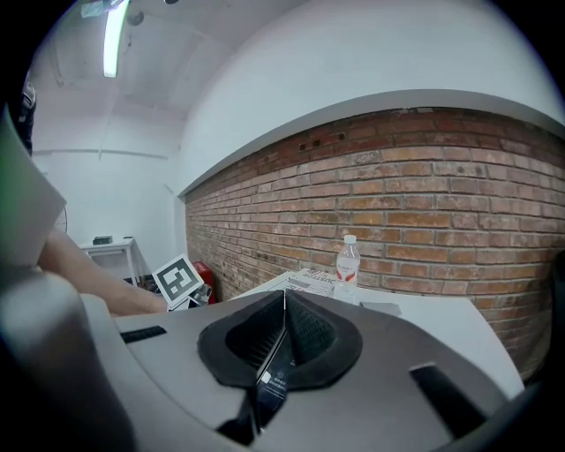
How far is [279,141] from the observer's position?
2.259 ft

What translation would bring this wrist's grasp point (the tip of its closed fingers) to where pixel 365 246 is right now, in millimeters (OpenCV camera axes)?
(317, 29, 347)

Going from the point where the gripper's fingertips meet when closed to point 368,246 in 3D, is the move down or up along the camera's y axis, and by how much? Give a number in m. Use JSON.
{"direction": "down", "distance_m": 0.029}

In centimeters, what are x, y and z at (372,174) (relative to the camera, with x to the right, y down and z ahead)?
(33.2, -18.8, 42.4)

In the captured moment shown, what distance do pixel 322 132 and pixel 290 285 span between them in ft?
2.19

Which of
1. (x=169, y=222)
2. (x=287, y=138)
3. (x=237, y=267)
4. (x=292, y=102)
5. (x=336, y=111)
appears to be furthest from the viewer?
(x=169, y=222)

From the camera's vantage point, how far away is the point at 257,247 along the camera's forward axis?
83.4 cm

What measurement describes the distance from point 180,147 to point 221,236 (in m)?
2.28

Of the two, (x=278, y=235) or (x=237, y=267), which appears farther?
(x=237, y=267)

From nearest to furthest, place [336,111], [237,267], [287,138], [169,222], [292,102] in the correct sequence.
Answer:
[336,111] < [292,102] < [287,138] < [237,267] < [169,222]

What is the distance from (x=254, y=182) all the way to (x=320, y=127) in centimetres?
49.8

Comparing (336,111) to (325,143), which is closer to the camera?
(336,111)

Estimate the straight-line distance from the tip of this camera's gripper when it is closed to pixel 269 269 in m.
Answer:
0.70

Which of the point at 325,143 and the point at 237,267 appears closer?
the point at 325,143

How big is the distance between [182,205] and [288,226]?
237.4 centimetres

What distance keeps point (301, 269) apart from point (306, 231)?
0.19 m

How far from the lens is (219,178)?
45.48 inches

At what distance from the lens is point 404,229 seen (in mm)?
367

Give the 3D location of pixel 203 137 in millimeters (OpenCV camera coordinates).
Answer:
(-825, -906, 1112)

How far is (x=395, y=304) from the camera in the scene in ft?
1.00

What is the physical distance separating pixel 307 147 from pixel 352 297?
2.101 feet

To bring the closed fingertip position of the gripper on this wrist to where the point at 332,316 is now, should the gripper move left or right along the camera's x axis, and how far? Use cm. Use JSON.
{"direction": "right", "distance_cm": 3.5}

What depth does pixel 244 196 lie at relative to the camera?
90.2cm

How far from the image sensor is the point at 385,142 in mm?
380

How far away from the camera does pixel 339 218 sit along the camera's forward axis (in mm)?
515

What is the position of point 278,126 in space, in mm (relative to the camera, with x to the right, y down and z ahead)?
(-22, -432, 509)

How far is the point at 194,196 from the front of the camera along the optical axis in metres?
1.69
